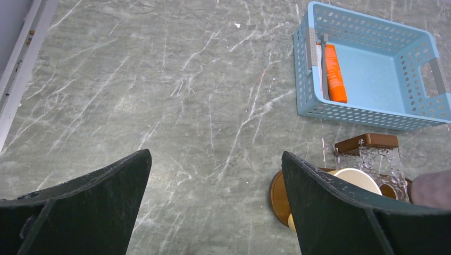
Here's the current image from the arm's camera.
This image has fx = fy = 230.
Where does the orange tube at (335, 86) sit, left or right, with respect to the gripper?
Right, judging by the image.

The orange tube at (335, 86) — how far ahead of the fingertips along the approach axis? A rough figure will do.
About 27 cm.

